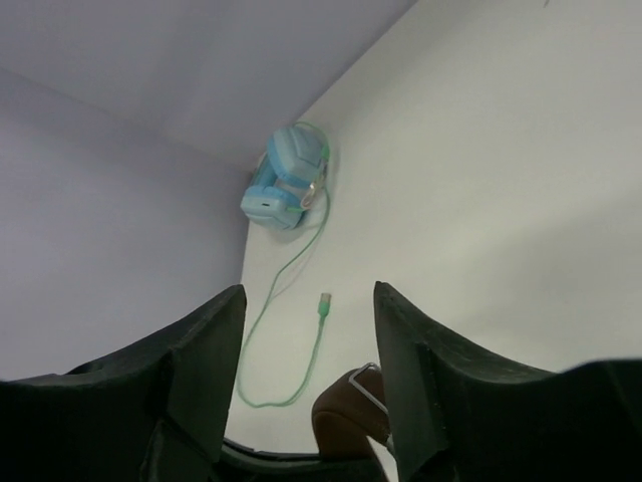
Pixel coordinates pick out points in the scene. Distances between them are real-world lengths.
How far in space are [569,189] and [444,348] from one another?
29.1cm

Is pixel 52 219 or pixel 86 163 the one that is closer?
pixel 52 219

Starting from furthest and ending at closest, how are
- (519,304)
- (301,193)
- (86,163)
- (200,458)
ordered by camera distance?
(86,163)
(301,193)
(519,304)
(200,458)

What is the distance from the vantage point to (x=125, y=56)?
2.293 ft

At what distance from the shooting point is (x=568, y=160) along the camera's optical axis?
1.051ft

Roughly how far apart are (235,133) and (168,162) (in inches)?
6.43

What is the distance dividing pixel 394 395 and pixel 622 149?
288 mm

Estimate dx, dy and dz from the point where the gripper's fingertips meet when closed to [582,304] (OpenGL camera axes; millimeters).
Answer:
(190, -24, -131)

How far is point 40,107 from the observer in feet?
2.466

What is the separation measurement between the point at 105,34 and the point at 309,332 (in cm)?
60.1

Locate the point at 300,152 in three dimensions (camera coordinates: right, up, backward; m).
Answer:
(-0.034, 0.139, -0.601)

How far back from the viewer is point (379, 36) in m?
0.638

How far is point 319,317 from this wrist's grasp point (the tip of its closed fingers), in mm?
402

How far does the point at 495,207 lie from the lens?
36.4 cm

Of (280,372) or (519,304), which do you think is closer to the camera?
(519,304)

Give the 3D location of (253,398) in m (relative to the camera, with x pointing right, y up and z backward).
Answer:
(-0.110, -0.243, -0.623)

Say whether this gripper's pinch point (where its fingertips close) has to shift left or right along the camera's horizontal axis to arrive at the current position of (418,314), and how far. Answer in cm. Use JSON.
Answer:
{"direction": "right", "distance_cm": 3.2}

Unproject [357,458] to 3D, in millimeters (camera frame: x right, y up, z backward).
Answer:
(22, -136, -250)

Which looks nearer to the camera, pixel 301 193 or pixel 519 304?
pixel 519 304

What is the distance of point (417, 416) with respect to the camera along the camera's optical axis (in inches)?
3.43

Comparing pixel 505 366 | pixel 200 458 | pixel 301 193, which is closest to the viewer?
pixel 505 366

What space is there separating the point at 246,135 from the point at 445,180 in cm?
56.0

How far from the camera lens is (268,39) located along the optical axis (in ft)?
2.147

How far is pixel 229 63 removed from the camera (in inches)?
27.64

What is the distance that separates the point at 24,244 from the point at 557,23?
2.661 ft

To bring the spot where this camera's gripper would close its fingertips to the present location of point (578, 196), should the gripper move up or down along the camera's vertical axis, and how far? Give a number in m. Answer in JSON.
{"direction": "up", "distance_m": 0.056}

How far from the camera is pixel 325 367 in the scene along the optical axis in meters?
0.498
